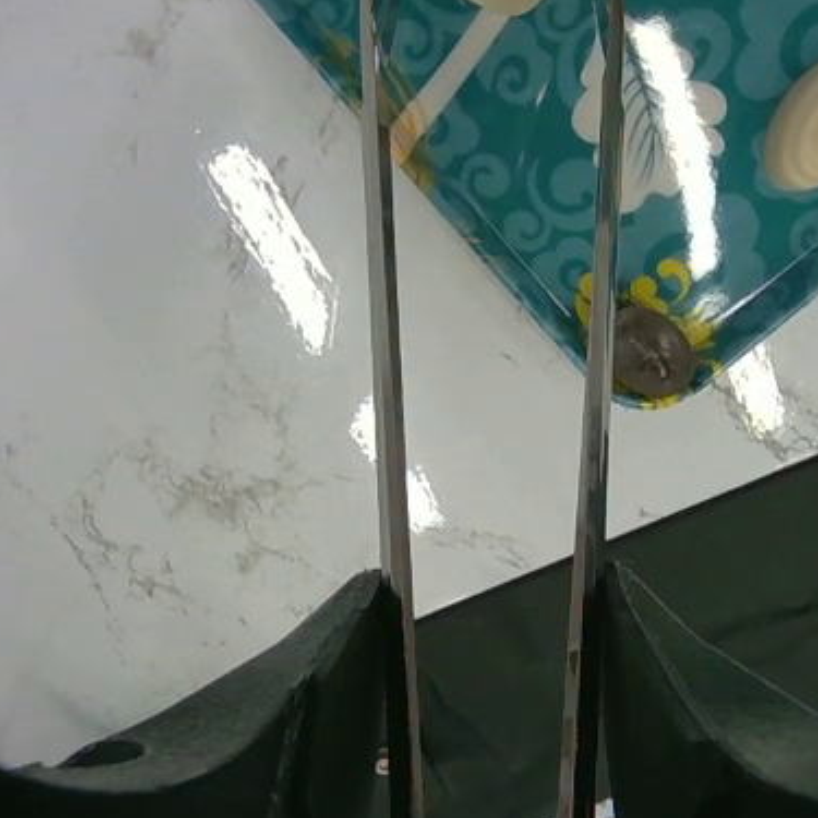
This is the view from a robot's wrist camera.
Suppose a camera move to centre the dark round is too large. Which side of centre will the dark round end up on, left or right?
left
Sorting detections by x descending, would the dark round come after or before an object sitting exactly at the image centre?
before
